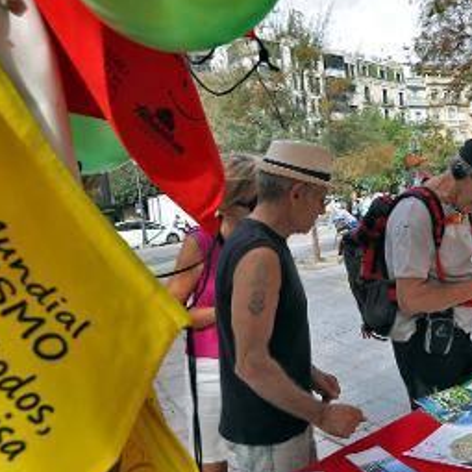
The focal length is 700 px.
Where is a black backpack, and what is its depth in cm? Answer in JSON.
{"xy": [374, 260], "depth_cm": 275.0}
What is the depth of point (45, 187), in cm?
108.0
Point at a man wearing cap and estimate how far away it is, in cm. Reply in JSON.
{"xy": [458, 276], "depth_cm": 264.0}
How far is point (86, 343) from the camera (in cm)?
108.5
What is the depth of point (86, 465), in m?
1.071
